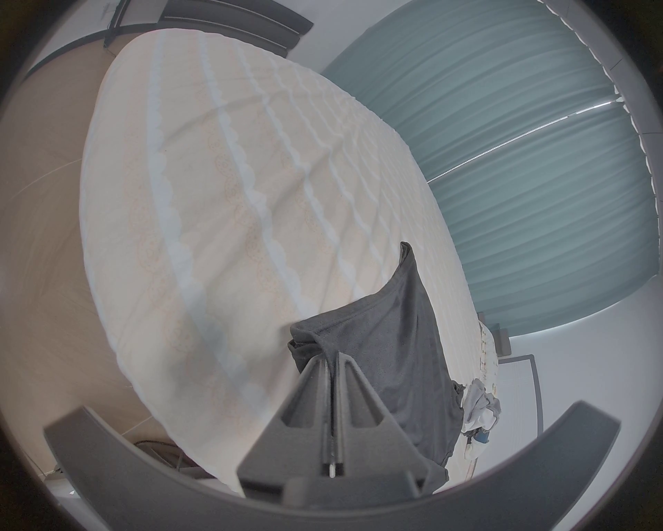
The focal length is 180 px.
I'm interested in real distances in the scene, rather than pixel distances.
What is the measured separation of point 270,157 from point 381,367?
27.0cm

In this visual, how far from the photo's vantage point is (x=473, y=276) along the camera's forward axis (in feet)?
4.466

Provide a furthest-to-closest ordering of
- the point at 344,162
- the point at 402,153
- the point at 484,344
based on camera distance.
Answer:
the point at 484,344, the point at 402,153, the point at 344,162

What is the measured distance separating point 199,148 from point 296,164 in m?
0.110

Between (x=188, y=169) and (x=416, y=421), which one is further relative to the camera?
(x=416, y=421)

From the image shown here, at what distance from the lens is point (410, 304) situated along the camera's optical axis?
0.902 ft

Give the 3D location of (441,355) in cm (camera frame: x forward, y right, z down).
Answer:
(33.5, 24.8, 19.9)

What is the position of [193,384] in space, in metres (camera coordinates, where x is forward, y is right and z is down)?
(0.083, -0.086, 0.075)

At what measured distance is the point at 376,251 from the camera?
26.8 cm

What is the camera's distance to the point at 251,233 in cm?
13.9

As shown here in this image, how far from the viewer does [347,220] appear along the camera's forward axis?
0.786 ft

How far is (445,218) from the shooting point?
1.333m

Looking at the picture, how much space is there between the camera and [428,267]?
1.443 ft

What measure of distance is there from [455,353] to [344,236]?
0.550m

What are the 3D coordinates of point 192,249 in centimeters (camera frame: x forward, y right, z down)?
(10.4, -9.4, -1.1)

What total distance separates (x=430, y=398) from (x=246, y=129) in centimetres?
50.2

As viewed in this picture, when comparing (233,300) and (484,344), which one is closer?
(233,300)

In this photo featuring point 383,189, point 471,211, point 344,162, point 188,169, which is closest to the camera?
point 188,169

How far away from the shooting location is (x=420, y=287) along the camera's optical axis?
1.070 feet

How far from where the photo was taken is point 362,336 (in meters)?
0.183

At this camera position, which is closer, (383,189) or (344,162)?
(344,162)

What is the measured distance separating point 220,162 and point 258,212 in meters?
0.059

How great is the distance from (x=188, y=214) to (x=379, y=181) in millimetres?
374
